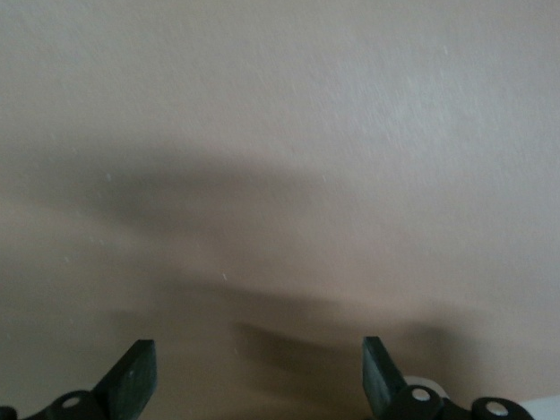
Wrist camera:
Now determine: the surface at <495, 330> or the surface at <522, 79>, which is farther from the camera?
the surface at <495, 330>

